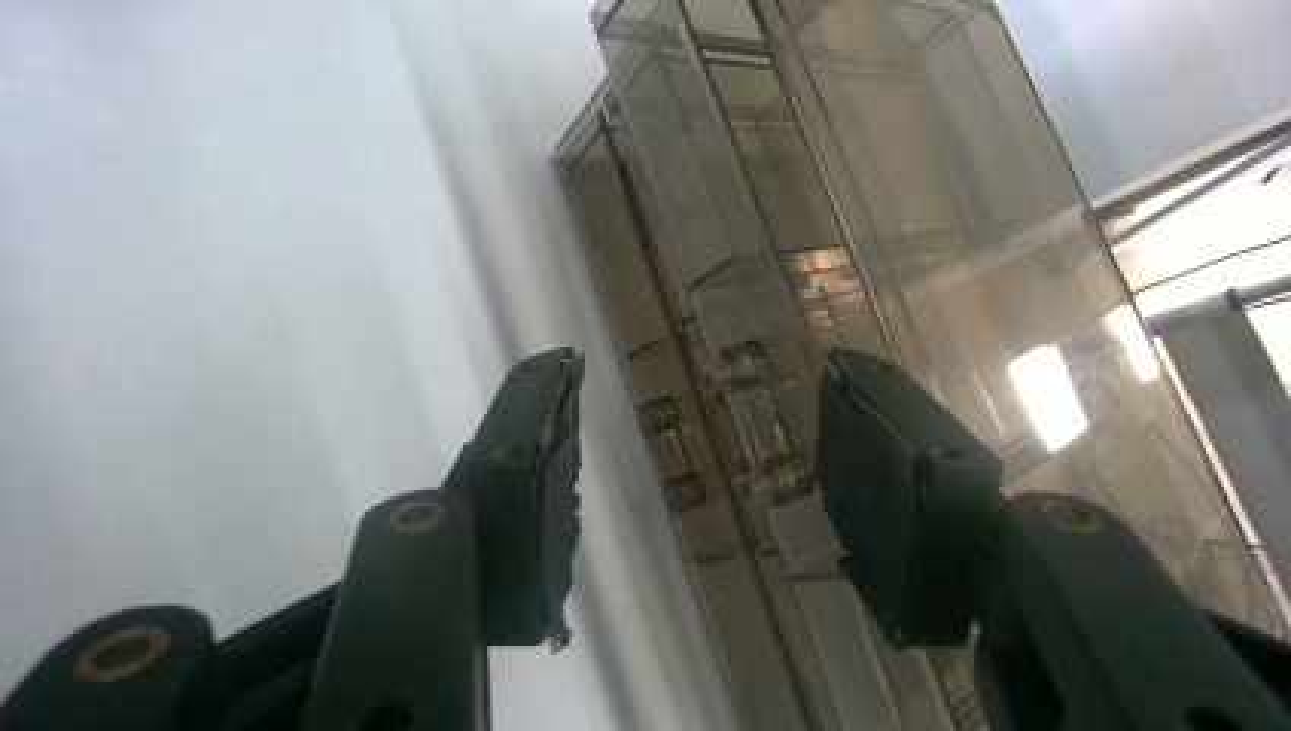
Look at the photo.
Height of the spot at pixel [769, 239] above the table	8.3 cm
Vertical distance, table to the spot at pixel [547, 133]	0.0 cm
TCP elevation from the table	10.5 cm
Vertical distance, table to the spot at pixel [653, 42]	7.2 cm
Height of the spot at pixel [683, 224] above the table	5.7 cm
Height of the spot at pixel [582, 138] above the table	2.2 cm
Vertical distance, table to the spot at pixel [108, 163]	0.0 cm
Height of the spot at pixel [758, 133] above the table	9.1 cm
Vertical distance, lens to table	19.6 cm
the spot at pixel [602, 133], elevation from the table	3.2 cm
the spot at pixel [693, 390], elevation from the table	3.4 cm
